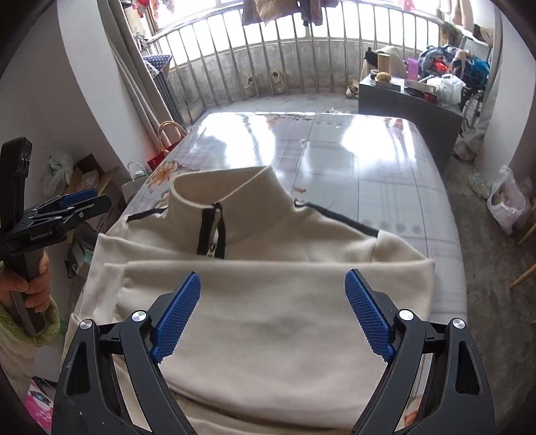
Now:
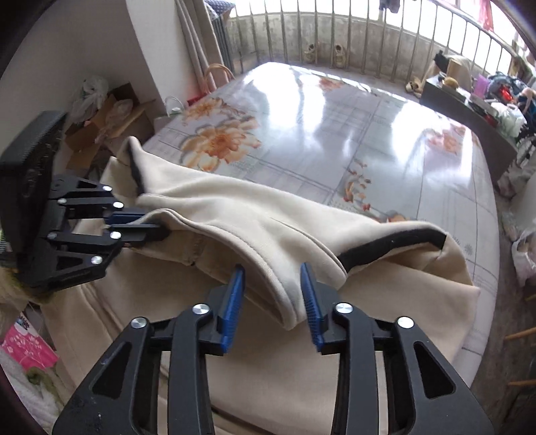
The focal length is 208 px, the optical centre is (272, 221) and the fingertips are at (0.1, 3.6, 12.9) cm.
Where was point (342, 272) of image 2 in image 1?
[293, 279]
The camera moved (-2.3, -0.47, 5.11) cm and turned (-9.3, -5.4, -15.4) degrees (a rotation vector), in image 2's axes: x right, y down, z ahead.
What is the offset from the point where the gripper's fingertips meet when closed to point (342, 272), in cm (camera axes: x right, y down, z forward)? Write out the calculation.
In image 1: (293, 279)
Lens distortion: too large to triangulate
Depth ≈ 13.5 cm
Right of the camera ≈ 4.9 cm
Down from the camera ≈ 3.5 cm
Offset = (right, down, depth) − fingertips = (4.9, 3.5, 13.5) − (0.1, 3.6, 12.9) = (4.8, -0.1, 0.6) cm
Between the fingers? maybe
